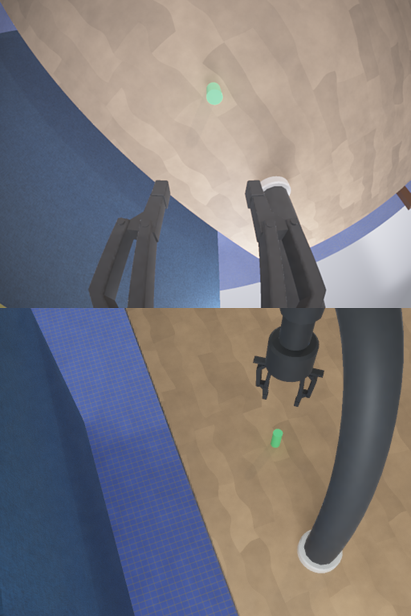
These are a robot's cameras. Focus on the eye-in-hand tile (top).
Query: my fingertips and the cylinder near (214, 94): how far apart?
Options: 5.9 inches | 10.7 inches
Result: 5.9 inches
